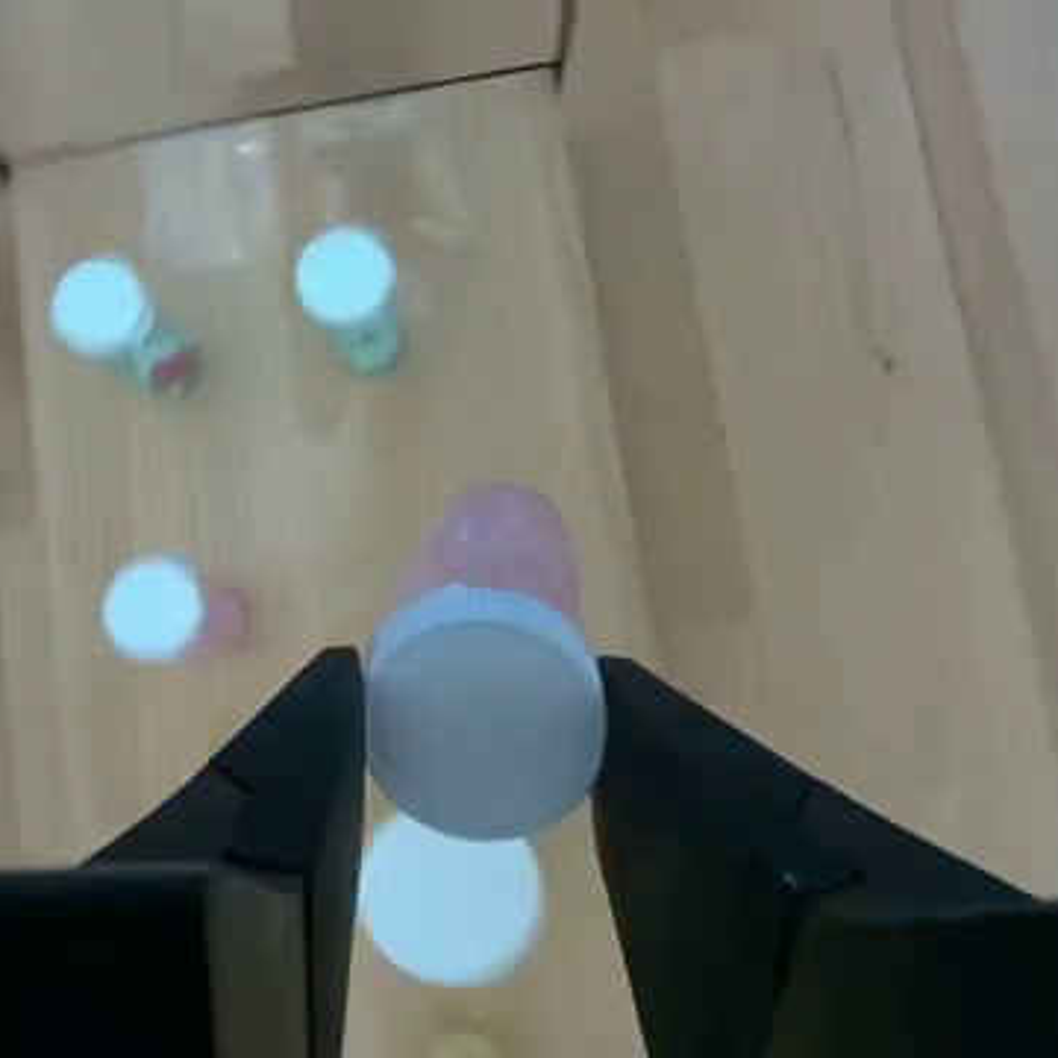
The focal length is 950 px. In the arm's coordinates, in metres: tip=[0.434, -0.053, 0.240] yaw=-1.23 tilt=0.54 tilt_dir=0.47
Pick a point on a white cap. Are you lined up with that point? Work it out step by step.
White cap: at (98, 298)
Where the gripper would land: (493, 703)
Error right in the image ≈ -0.106 m
Error up in the image ≈ 0.114 m
Image right, in the arm's axes = (cos(yaw), sin(yaw)) = (cos(-1.23), sin(-1.23)) = (0.334, -0.942)
Image up, in the arm's axes = (-sin(yaw), cos(yaw)) = (0.942, 0.334)
Move = error right × image right + error up × image up = -0.106 × (0.334, -0.942) + 0.114 × (0.942, 0.334) = (0.072, 0.138) m
New position = tip + move = (0.434, -0.053) + (0.072, 0.138) = (0.506, 0.085) m
Distance to move = √(0.072² + 0.138²) = 0.156 m
Lined up (within 0.02 m)? 0.156 ≥ 0.02, so no
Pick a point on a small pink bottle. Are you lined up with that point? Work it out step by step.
Small pink bottle: at (177, 615)
Where the gripper would land: (493, 703)
Error right in the image ≈ -0.081 m
Error up in the image ≈ 0.026 m
Image right, in the arm's axes = (cos(yaw), sin(yaw)) = (cos(-1.23), sin(-1.23)) = (0.334, -0.942)
Image up, in the arm's axes = (-sin(yaw), cos(yaw)) = (0.942, 0.334)
Move = error right × image right + error up × image up = -0.081 × (0.334, -0.942) + 0.026 × (0.942, 0.334) = (-0.003, 0.085) m
New position = tip + move = (0.434, -0.053) + (-0.003, 0.085) = (0.431, 0.032) m
Distance to move = √((-0.003)² + 0.085²) = 0.085 m
Lined up (within 0.02 m)? 0.085 ≥ 0.02, so no
